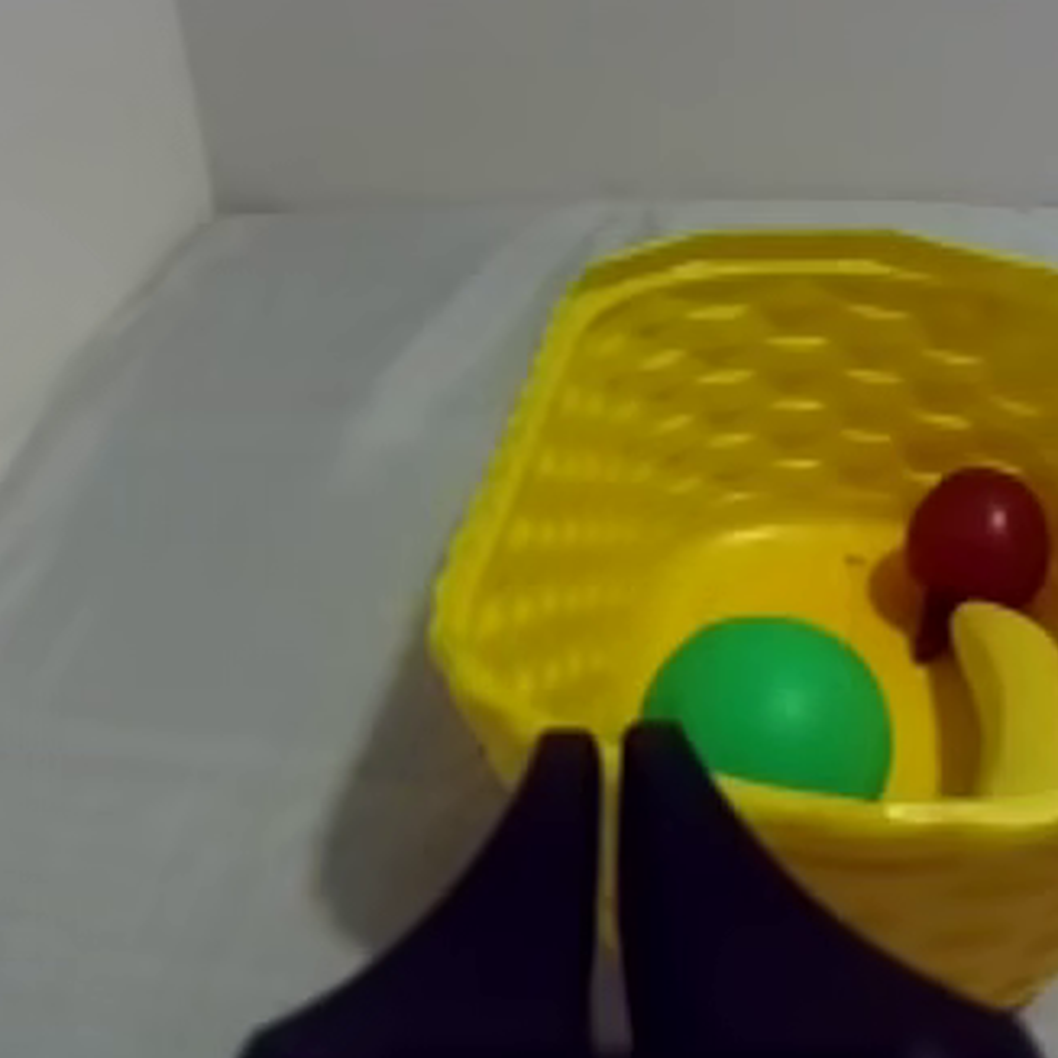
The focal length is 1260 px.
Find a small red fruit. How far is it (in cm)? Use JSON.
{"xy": [978, 535], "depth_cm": 37.5}
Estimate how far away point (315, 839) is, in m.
0.356
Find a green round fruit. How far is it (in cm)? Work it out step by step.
Location: (778, 706)
Edges: (654, 678), (889, 722)
Span in pixels = √((889 − 654)² + (722 − 678)²) = 239 px
Physical span ≈ 6.4 cm
Depth = focal length × physical span ÷ span in pixels = 1260 × 6.4 ÷ 239 = 33.7 cm
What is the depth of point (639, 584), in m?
0.404
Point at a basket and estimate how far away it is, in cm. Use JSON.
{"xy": [884, 266], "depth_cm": 39.1}
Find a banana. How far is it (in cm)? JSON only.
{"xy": [1020, 700], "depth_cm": 33.6}
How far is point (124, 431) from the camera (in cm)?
55.5
